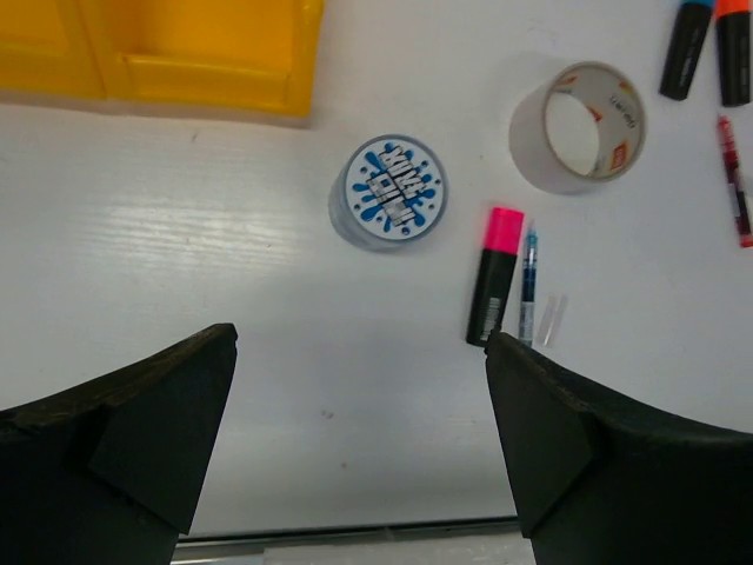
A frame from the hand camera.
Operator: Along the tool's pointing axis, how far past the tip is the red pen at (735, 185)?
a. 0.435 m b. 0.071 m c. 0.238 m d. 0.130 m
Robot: c.
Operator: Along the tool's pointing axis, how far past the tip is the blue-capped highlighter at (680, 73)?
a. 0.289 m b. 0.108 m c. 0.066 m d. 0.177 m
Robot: a.
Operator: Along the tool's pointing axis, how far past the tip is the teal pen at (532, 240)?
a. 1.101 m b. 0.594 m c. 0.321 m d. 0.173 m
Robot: d.
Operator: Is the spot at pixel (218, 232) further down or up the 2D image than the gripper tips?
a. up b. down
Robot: a.
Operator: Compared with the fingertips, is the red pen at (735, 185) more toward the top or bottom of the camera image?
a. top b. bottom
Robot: a.
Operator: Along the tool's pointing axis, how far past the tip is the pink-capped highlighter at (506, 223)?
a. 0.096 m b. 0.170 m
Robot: b.
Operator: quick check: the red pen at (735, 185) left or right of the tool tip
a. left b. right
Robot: b.
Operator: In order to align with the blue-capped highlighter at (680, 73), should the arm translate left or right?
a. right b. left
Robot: a.
